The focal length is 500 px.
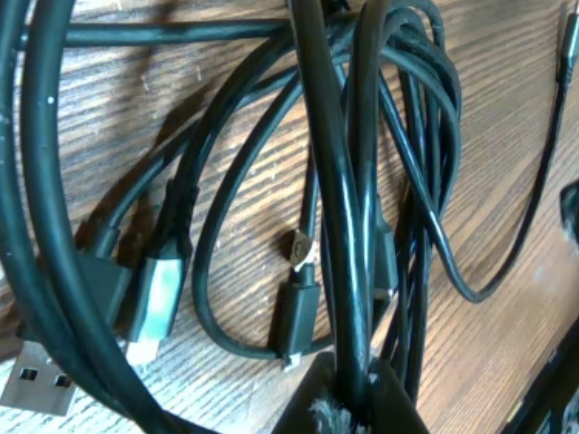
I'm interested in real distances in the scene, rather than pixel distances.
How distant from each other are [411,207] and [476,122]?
5.7 centimetres

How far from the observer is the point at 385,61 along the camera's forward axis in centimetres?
15.3

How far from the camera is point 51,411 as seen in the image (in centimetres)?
10.7

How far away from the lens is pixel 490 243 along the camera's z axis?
244 mm

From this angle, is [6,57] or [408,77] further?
[408,77]

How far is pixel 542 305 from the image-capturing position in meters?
0.327

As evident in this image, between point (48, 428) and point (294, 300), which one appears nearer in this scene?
point (48, 428)

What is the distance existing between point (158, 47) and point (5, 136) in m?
0.036

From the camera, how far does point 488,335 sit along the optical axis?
273 millimetres

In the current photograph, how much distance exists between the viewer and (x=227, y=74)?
0.397ft

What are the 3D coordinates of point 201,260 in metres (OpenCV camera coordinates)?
(-0.021, 0.011, 0.128)

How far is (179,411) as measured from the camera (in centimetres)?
14.0

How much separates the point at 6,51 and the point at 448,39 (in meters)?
0.141

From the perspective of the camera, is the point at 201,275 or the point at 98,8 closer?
the point at 98,8

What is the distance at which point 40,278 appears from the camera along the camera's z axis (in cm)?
9.5

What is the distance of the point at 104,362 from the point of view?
9.3 centimetres

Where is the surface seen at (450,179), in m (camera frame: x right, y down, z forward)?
(0.059, -0.014, 0.179)

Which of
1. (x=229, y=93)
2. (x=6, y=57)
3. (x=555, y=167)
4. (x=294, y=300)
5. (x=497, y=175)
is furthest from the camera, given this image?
(x=555, y=167)

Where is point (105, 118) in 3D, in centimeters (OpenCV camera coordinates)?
(-3.6, -2.0, 10.6)

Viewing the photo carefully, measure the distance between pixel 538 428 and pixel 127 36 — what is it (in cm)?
36.4

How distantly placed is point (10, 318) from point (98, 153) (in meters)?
0.036

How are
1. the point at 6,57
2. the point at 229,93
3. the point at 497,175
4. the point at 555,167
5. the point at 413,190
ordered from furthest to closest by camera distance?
1. the point at 555,167
2. the point at 497,175
3. the point at 413,190
4. the point at 229,93
5. the point at 6,57

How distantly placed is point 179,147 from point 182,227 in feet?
0.059
